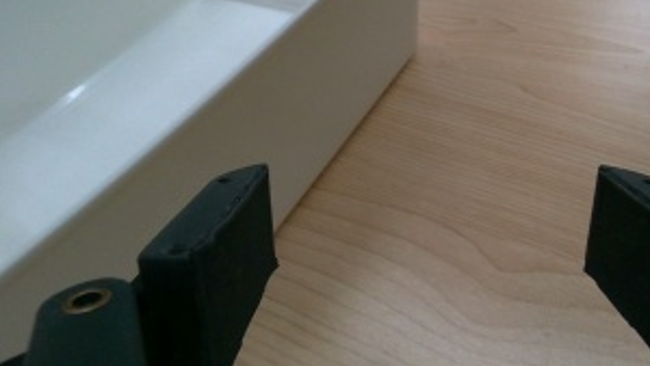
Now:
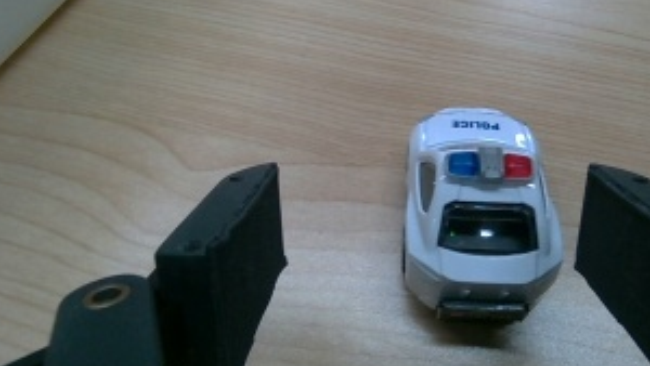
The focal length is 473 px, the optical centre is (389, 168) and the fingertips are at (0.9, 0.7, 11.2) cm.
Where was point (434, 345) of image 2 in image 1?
out of view
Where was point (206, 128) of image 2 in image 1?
[507, 234]
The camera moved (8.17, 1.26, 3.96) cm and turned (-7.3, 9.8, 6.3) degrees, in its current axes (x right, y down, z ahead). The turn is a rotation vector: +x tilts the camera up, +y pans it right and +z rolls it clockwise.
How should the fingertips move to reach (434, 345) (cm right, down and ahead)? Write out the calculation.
Same point in image 1: out of view, so can't triangulate
Depth ≈ 12.9 cm
Right of the camera = (x - centre x) · depth / focal length = (434 - 389) · 12.9 / 473 = 1.2 cm
Down from the camera = (y - centre y) · depth / focal length = (345 - 168) · 12.9 / 473 = 4.8 cm
From the fingertips = (right, down, depth) - fingertips = (1.2, 4.8, 12.9) - (0.9, 0.7, 11.2) = (0.3, 4.1, 1.7) cm
Between the fingers? no
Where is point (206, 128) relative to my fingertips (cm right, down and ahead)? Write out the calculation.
Same point in image 1: (507, 234)
Lens distortion: small
With the camera's turn undone = (507, 234) rotated by (7.3, -9.8, -6.3) degrees = (426, 164)
Shift in x = 426 - 206 = 220 px
Pixels from centre = 426 - 389 = 37 px
Depth = (focal length · move right - pixels from centre · move ahead) / shift = (473 · 8.17 - 37 · 3.96) / 220 = (3864.41 - 146.52) / 220 = 3717.89 / 220 = 16.9 cm
Right of the camera = (x - centre x) · depth / focal length = (206 - 389) · 16.9 / 473 = -6.5 cm
Down from the camera = (y - centre y) · depth / focal length = (128 - 168) · 16.9 / 473 = -1.4 cm
From the fingertips = (right, down, depth) - fingertips = (-6.5, -1.4, 16.9) - (0.9, 0.7, 11.2) = (-7.4, -2.1, 5.7) cm
Between the fingers? no
